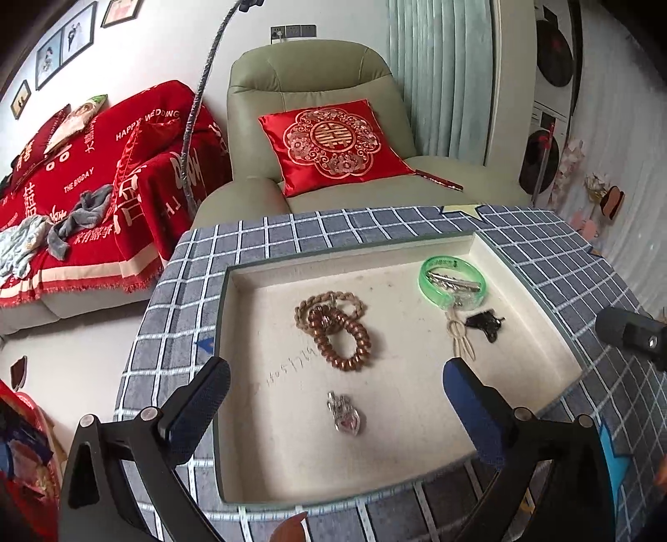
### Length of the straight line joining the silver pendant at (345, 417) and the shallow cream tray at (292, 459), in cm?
4.8

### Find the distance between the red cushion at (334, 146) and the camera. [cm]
70.8

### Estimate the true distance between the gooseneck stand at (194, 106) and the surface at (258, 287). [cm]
53.3

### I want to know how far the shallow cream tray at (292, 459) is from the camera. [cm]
14.2

